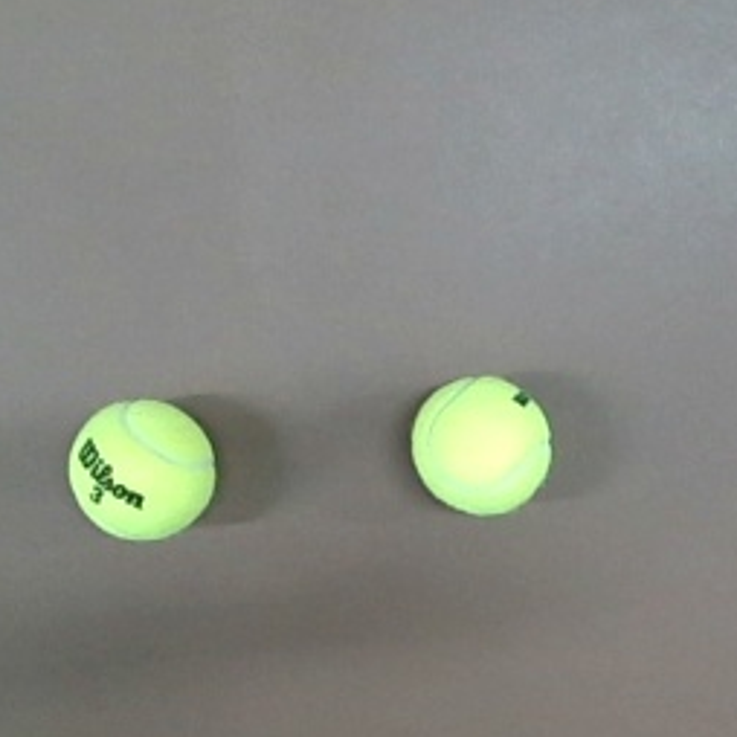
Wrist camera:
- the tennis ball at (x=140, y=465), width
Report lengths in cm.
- 6.6 cm.
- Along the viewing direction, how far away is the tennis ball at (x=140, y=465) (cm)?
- 52.0 cm.
